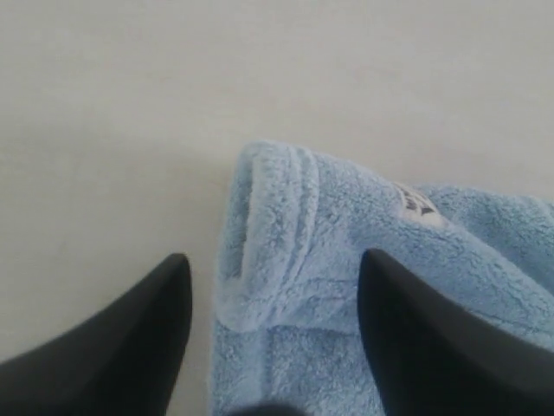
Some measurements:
**Question:** In the tool frame, what is the left/right and up/down move toward the small white label at (416, 204)? Use millimetres. Just the number. Positive means right and up.
**Answer:** 47, 14

**Question:** In which direction and by how much should the end effector translate sideways to align with the towel at (294, 295)? Use millimetres. Just the number. Positive means right.
**Answer:** 5

**Question:** How far to go forward till I'm level with the small white label at (416, 204)? Use millimetres. Just the number.
**Answer:** 36

